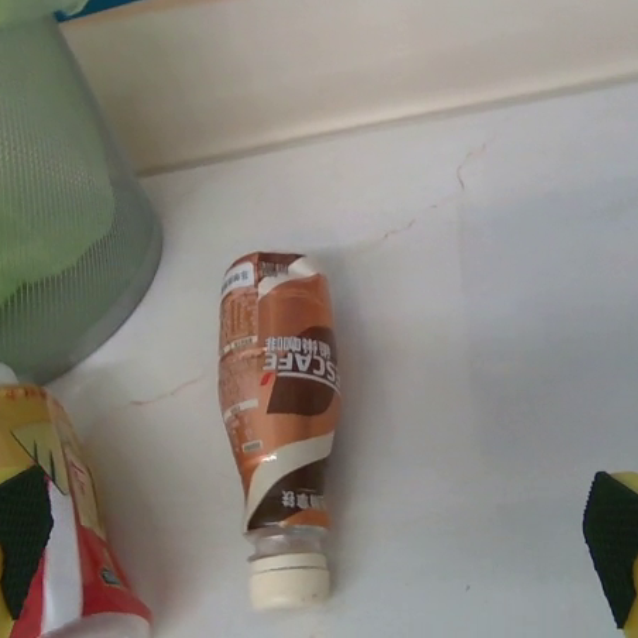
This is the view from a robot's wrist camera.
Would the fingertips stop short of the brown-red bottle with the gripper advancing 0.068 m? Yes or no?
yes
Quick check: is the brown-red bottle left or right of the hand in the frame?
left
